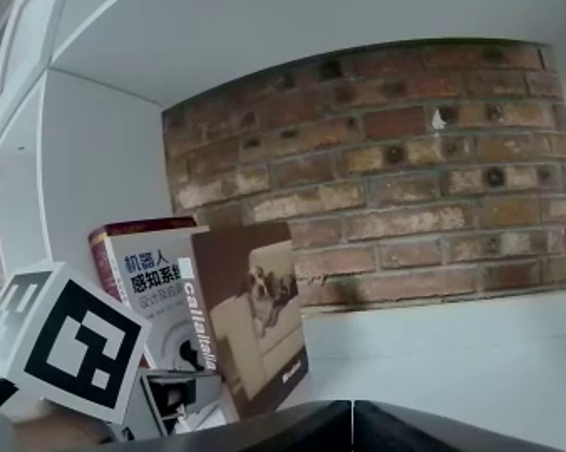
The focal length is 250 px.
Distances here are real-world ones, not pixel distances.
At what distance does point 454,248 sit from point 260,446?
0.44 meters

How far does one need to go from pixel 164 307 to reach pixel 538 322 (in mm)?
567

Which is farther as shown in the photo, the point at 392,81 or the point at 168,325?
the point at 392,81

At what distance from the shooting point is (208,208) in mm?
557

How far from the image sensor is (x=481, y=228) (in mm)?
354

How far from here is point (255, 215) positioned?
1.690ft

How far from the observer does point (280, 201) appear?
49.3cm

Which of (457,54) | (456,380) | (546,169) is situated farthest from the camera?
(457,54)

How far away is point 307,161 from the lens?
47.0cm

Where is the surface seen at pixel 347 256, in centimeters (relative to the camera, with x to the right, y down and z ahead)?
(11.6, 5.5, 44.9)

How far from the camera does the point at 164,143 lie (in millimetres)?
599

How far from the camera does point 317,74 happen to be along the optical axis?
0.46 meters

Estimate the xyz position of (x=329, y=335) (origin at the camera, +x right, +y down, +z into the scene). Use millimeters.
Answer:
(73, 185, 397)

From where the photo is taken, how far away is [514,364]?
21.7 cm

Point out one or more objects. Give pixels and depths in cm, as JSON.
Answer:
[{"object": "brick-patterned back panel", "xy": [382, 176], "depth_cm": 41.9}]

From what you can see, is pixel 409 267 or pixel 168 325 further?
pixel 409 267

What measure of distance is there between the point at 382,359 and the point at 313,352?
0.401ft

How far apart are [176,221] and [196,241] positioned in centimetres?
19.8
